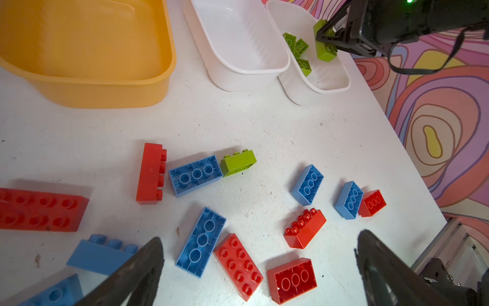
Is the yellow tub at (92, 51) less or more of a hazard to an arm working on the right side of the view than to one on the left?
less
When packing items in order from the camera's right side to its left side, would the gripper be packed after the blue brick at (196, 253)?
no
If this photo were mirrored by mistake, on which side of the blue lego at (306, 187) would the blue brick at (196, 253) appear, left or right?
right
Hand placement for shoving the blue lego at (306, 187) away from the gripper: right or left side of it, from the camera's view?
left
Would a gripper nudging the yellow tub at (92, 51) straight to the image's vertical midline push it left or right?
right
